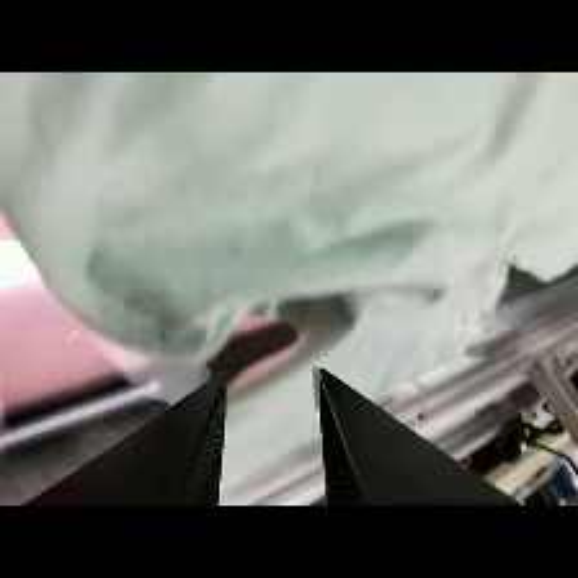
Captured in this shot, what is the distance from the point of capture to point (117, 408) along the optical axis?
263mm

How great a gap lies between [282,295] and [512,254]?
0.17 meters

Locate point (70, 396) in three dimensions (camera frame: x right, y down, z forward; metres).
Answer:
(-0.078, 0.038, 0.244)

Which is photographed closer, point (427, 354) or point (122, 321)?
point (122, 321)

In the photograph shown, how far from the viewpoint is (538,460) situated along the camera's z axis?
2.804 feet

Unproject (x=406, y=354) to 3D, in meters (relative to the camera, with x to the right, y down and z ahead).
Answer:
(0.081, 0.033, 0.365)

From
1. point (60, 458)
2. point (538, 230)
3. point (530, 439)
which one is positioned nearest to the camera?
point (60, 458)

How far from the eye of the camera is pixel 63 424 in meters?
0.25

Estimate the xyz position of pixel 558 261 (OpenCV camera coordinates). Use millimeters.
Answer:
(190, -24, 408)

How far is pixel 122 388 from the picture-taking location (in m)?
0.26

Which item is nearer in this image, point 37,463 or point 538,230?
point 37,463

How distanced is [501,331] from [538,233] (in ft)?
0.30

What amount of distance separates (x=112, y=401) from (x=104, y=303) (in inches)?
2.44

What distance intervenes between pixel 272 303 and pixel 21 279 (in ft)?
0.34

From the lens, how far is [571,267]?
427mm

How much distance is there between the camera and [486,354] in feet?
1.46

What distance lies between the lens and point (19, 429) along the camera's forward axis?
9.43 inches

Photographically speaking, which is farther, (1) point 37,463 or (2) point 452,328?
(2) point 452,328

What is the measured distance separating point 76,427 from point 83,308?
0.226 feet

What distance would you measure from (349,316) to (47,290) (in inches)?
5.93

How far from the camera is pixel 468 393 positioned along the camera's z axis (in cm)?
46.6

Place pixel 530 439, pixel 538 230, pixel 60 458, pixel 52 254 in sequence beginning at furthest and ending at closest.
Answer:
1. pixel 530 439
2. pixel 538 230
3. pixel 60 458
4. pixel 52 254

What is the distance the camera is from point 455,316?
0.37 metres
